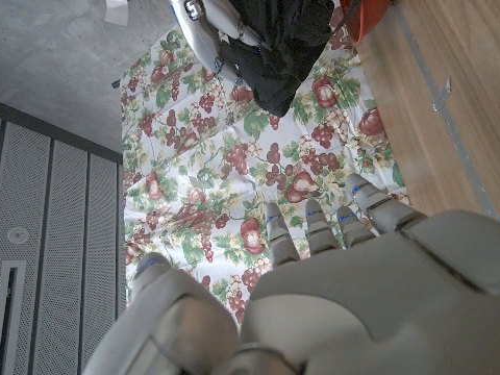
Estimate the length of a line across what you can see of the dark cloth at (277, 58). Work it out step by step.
Real span ≈ 13.6 cm
Opposite edges: (234, 58), (317, 58)
Span in the image = 317 − 234 = 83 px
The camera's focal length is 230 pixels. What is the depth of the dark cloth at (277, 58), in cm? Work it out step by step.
Depth = focal length × real span ÷ span in the image = 230 × 13.6 ÷ 83 = 37.7 cm
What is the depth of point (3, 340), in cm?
95.1
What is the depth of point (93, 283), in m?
1.273
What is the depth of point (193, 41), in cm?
36.1
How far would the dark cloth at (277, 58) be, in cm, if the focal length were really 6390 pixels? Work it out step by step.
Depth = focal length × real span ÷ span in the image = 6390 × 13.6 ÷ 83 = 1047.0 cm
